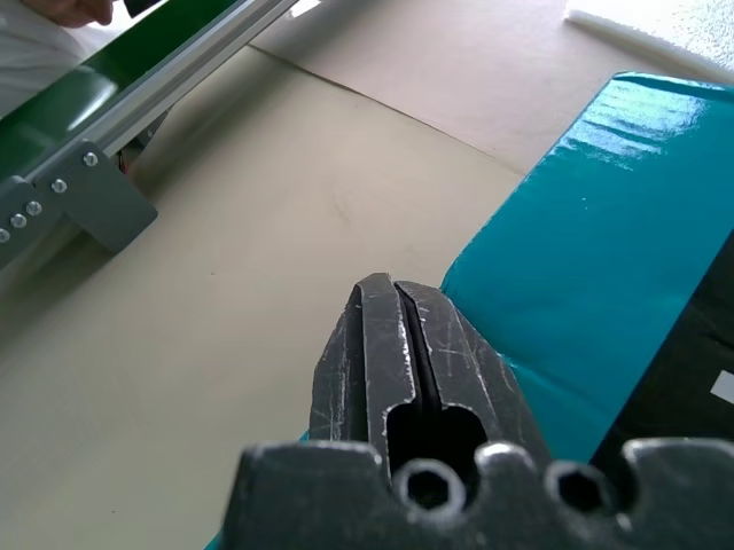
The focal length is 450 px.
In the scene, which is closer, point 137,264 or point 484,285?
point 484,285

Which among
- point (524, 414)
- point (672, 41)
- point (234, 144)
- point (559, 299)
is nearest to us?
point (524, 414)

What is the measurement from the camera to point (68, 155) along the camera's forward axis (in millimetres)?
252

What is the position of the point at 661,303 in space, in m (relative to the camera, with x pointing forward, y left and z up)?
(0.095, -0.063, -0.006)

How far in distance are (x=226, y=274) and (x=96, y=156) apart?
106mm

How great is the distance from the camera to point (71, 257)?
1.003 feet

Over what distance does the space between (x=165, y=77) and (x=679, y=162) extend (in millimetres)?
296

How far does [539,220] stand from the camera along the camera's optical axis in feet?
0.357

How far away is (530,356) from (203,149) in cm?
30.4

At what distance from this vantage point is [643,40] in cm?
26.1

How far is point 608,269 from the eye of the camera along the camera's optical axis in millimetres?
99

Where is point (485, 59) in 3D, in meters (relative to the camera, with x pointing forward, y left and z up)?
(0.307, -0.085, 0.146)

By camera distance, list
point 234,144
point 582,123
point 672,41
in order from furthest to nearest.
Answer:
point 234,144 > point 672,41 > point 582,123

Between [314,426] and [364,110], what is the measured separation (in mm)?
281

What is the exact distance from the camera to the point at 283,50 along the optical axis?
1.262 feet

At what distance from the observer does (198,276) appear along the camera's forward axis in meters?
0.260

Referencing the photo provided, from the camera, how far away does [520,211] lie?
0.368 feet

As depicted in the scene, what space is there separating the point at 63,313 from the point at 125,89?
0.146m

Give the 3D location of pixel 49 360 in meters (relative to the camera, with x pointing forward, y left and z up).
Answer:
(0.258, 0.179, -0.050)

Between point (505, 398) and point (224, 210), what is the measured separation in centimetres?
25.6

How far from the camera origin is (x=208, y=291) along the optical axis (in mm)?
252

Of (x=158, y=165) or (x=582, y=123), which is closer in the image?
(x=582, y=123)

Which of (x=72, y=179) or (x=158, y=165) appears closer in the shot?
(x=72, y=179)
